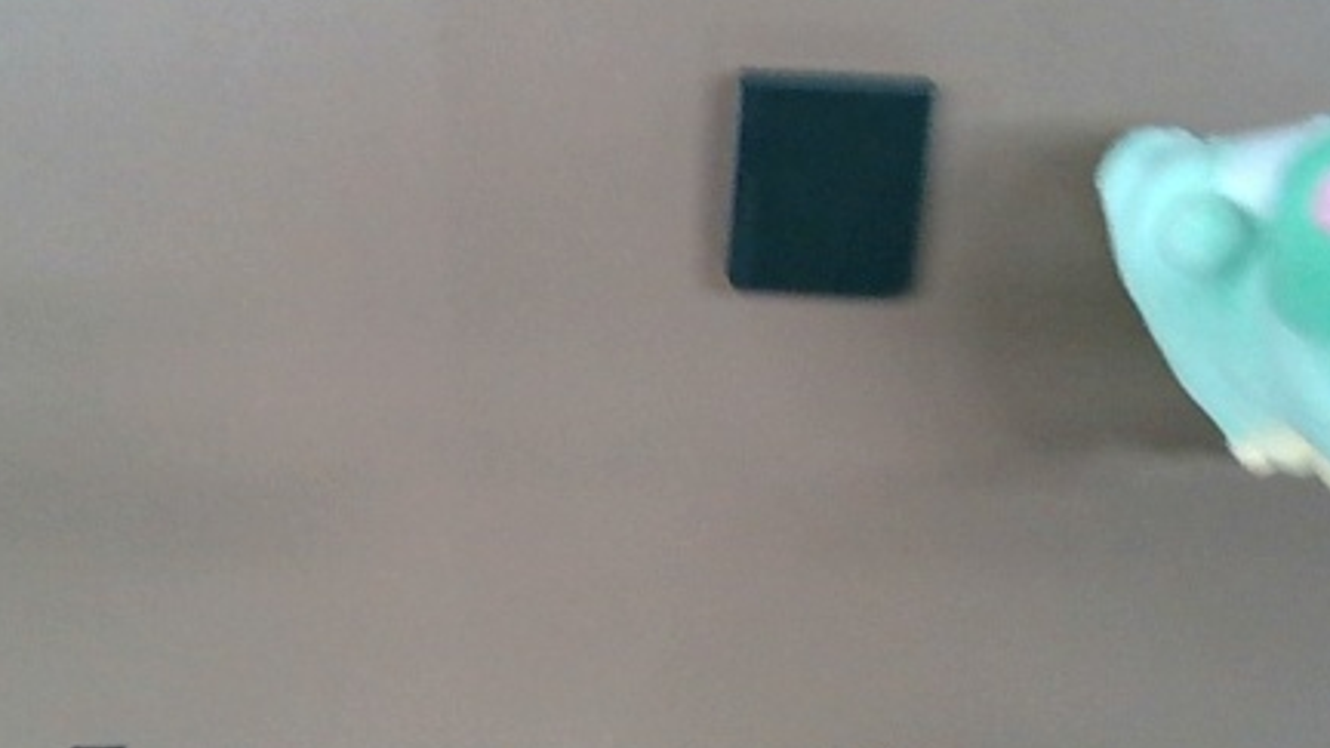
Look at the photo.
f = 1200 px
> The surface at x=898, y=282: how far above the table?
About 0 centimeters
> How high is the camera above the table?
About 47 centimeters
